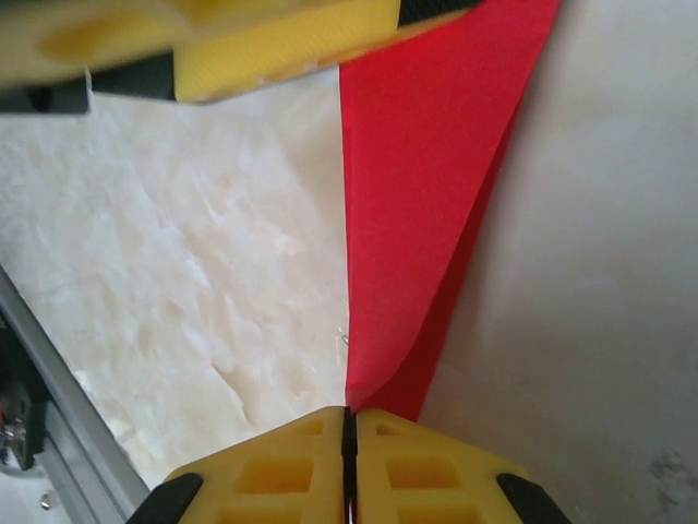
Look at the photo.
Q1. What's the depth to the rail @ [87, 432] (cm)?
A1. 23.3

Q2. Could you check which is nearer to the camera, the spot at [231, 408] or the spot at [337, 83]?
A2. spot at [337, 83]

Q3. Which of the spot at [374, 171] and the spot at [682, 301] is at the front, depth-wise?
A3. spot at [682, 301]

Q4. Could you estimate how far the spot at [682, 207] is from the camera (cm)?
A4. 6.7

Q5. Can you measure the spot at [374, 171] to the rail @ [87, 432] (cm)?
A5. 23.2

